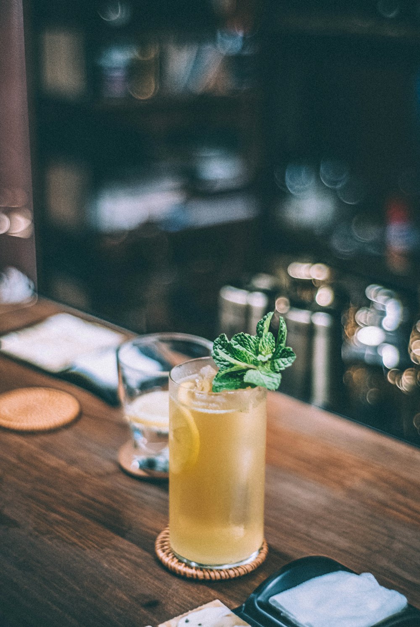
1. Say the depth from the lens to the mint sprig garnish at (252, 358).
About 0.715 meters
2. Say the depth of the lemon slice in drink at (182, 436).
About 0.731 meters
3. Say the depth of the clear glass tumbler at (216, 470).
About 0.721 meters
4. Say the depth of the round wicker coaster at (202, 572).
About 0.732 meters
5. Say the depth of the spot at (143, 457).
About 0.872 meters
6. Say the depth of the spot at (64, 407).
About 0.974 meters
